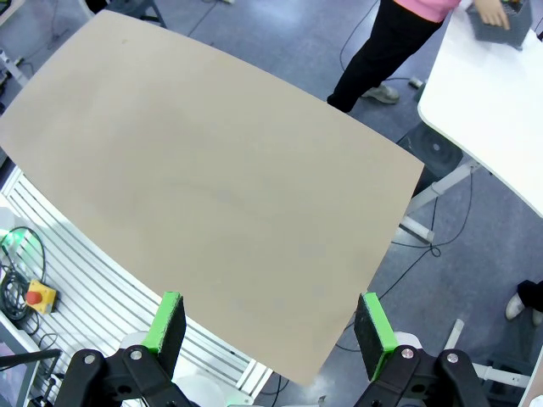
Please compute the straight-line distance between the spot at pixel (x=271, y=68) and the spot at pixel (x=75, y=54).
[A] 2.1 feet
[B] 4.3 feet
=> B
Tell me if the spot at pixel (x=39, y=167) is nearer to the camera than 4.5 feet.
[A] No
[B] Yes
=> B
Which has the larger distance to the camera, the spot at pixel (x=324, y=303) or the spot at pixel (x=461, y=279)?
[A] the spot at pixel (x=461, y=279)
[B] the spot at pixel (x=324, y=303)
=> A
